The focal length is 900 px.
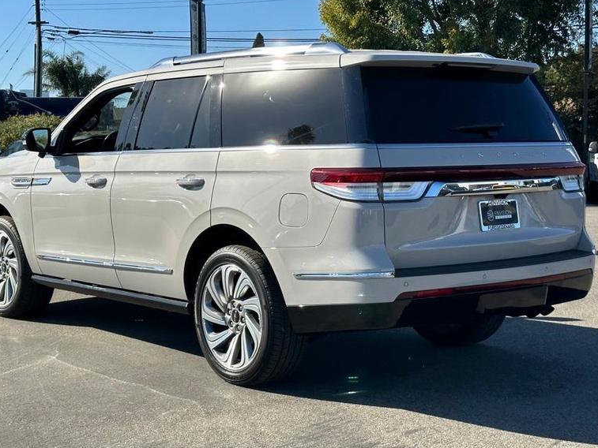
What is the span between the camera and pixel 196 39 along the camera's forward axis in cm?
1935

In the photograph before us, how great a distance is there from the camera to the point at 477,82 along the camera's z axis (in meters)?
5.36

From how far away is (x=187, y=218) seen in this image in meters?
5.63

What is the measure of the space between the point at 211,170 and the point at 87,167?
1454 millimetres

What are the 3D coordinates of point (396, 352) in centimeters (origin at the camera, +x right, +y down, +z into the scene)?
(69, 90, 630)

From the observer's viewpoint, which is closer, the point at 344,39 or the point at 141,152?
the point at 141,152

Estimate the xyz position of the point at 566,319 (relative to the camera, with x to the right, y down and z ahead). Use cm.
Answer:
(221, 79, 742)

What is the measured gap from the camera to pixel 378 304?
4702 mm

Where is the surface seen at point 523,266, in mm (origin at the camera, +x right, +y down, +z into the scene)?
(1277, 245, 5111)

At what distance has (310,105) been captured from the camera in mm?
5136

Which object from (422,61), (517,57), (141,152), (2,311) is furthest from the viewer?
(517,57)

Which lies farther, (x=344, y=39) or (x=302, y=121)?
(x=344, y=39)

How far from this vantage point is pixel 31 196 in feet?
23.6

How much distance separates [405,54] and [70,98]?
1450 inches

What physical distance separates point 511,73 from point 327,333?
200 cm

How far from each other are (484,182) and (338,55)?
1086mm

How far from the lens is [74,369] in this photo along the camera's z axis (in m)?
5.92

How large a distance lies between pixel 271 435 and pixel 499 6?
2493 cm

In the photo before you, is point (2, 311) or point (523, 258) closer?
point (523, 258)

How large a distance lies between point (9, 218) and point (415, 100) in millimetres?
4023

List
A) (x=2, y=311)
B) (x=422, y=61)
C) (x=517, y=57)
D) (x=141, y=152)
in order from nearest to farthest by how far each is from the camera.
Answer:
(x=422, y=61) < (x=141, y=152) < (x=2, y=311) < (x=517, y=57)

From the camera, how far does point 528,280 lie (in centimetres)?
516

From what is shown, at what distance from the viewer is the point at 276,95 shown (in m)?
5.38
